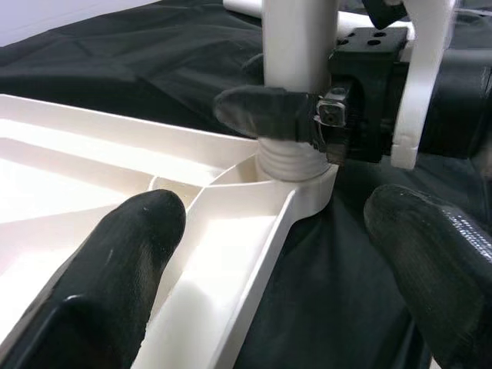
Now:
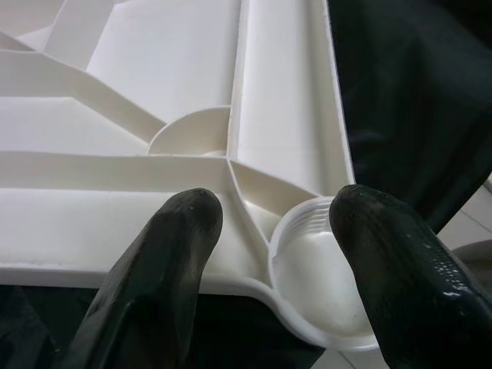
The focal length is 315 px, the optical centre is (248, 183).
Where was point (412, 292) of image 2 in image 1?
on the gripper
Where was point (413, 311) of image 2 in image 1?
on the gripper
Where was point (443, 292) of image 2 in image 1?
on the gripper
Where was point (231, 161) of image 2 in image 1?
moved
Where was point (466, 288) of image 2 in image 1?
on the gripper
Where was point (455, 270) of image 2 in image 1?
on the gripper
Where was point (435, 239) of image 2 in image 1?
on the gripper
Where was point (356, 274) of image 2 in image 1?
on the gripper
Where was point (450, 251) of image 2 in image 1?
on the gripper
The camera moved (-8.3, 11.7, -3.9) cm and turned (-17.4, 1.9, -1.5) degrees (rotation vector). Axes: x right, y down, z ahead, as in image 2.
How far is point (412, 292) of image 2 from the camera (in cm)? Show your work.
Same point in image 1: it moves with the camera, so can't triangulate
Depth ≈ 6.0 cm
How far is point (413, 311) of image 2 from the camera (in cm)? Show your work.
Same point in image 1: it moves with the camera, so can't triangulate
Depth ≈ 6.0 cm
